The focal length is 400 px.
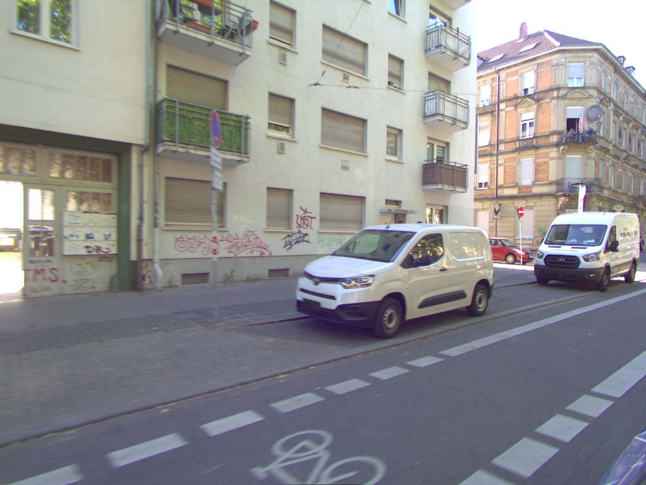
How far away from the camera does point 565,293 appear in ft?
36.8

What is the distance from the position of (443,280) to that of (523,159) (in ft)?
96.7

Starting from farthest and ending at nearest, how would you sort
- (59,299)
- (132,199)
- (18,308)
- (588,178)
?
(588,178)
(132,199)
(59,299)
(18,308)

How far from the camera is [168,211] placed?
406 inches

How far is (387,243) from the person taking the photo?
852 centimetres

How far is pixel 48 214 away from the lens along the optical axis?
8940mm

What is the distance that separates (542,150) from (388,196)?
21.8 metres

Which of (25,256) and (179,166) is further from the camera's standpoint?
(179,166)

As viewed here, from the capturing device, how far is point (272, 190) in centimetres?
1230

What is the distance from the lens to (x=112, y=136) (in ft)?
30.0

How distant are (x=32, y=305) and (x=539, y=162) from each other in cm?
3308

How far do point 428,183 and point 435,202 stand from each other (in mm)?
1300

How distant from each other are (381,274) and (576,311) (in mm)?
5047

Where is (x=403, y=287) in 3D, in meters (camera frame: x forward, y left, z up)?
(6.47, -1.31, -0.70)

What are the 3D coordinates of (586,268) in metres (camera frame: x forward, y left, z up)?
(12.01, -7.92, -0.76)

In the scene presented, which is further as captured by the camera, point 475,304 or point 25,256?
point 25,256

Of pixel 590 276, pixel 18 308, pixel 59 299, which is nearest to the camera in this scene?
pixel 18 308

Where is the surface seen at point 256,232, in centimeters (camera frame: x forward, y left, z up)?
(1181, 197, 29)

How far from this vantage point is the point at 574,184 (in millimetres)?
29329

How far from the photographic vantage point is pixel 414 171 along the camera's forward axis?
16.4 meters

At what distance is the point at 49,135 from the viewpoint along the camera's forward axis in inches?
334

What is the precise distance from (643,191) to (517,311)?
42579 mm

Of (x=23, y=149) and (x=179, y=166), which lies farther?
(x=179, y=166)
